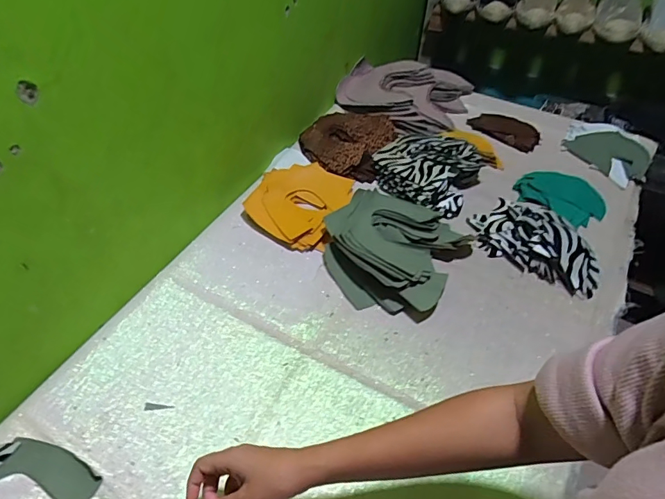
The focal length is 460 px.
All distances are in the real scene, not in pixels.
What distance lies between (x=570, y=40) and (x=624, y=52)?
0.417ft

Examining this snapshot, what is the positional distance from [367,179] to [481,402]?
51.3cm

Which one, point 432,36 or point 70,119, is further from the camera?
point 432,36

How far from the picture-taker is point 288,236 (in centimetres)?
72.7

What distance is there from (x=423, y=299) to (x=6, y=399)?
556 mm

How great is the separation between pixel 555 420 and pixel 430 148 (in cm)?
59.0

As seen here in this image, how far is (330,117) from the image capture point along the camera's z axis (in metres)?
0.94

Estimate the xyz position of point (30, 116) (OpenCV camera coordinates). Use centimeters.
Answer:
(-30.0, -13.2, 42.7)

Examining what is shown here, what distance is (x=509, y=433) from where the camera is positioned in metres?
0.38

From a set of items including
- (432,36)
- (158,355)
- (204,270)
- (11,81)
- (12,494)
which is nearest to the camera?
(11,81)

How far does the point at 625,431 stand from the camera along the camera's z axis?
0.957 ft

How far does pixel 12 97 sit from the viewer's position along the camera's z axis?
40.8 cm

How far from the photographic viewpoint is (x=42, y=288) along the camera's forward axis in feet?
1.70

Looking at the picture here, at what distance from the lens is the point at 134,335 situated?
2.027 feet

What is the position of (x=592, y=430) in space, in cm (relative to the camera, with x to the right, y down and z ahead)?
(16.7, 11.8, 31.3)

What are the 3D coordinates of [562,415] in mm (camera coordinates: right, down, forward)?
(155, 113, 326)

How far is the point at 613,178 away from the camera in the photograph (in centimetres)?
88.8

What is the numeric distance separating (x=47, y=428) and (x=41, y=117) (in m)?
0.36

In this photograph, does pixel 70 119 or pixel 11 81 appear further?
pixel 70 119

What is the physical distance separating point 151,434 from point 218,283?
236 mm

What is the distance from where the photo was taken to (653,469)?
0.24 metres

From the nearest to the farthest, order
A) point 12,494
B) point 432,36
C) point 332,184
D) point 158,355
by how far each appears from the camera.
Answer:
point 12,494 → point 158,355 → point 332,184 → point 432,36
